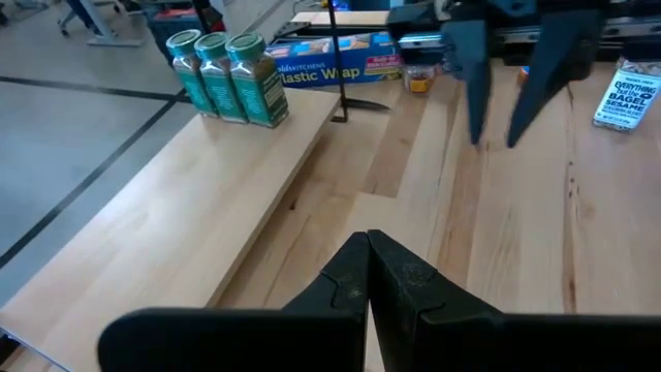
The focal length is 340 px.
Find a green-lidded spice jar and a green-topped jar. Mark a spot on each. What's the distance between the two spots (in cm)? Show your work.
Green-lidded spice jar: at (255, 76), depth ~ 37.4 cm
Green-topped jar: at (180, 44), depth ~ 39.4 cm
Difference in the image plane ~ 10.5 cm
Depth difference = 39.4 - 37.4 = 2.0 cm
Distance = sqrt(difference in the image plane**2 + depth difference**2) = sqrt(10.5**2 + 2.0**2) = 10.7 cm
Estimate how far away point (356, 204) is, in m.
0.39
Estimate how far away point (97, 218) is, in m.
0.37
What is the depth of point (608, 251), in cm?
30.5
